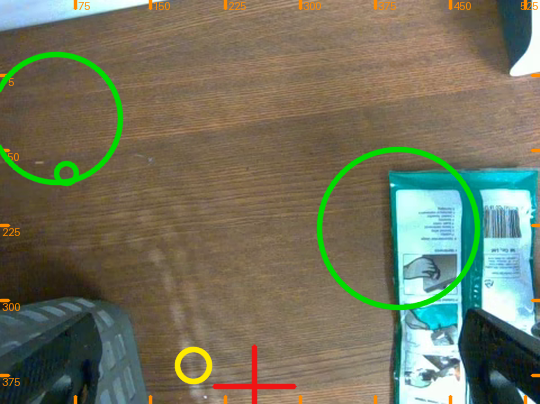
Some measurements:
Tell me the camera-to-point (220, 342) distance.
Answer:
Roughly 37.9 cm from the viewpoint.
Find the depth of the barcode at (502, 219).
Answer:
Close to 33.8 cm.
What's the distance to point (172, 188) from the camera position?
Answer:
That's 39.1 cm.
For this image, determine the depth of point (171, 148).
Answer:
Somewhere near 39.3 cm.
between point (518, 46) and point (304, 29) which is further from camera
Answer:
Point (304, 29) is further away.
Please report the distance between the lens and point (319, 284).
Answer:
37.1 cm, roughly.
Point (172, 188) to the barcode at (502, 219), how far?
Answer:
Approximately 33.0 cm.
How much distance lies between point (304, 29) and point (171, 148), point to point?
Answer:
Around 18.9 cm.
